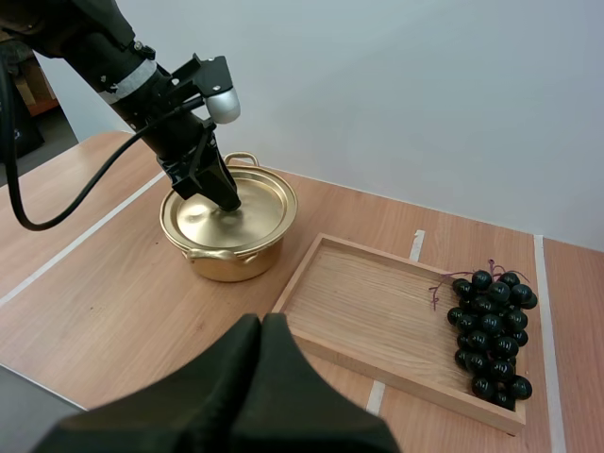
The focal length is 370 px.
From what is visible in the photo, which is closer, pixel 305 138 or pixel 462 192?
pixel 462 192

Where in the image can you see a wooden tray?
(311, 260)

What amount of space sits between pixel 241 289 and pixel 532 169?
0.415 metres

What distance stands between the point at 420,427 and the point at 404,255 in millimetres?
227

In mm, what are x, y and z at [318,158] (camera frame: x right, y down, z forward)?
(24, -120, 608)

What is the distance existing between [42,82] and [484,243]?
8.142 feet

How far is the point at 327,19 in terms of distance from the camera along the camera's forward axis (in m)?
0.465

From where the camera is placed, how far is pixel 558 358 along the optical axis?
1.294 ft

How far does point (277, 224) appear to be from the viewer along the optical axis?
1.467ft

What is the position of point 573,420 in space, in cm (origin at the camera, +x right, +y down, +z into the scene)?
(25.7, 18.2, 34.7)

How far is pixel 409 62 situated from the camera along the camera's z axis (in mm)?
461

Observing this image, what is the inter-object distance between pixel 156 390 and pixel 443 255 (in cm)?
49.7

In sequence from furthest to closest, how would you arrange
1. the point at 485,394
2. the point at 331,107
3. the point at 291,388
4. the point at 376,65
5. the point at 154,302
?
the point at 331,107 → the point at 376,65 → the point at 154,302 → the point at 485,394 → the point at 291,388

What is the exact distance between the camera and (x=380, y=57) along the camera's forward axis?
46.9 centimetres

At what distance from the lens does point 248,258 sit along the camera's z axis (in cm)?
42.1

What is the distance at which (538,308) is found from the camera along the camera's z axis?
0.444m

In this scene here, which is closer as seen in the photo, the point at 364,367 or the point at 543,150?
the point at 364,367

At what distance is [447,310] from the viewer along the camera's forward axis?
42.7 cm
